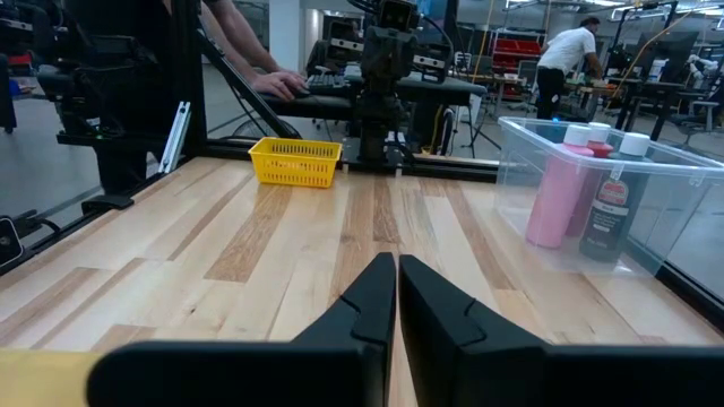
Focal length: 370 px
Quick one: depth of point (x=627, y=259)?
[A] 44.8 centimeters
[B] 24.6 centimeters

A

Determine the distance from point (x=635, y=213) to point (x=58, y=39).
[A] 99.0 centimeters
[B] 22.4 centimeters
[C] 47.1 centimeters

A

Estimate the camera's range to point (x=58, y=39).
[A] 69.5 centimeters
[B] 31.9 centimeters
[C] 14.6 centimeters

A

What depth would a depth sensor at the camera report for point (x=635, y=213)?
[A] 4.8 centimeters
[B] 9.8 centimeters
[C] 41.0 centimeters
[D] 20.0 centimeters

C

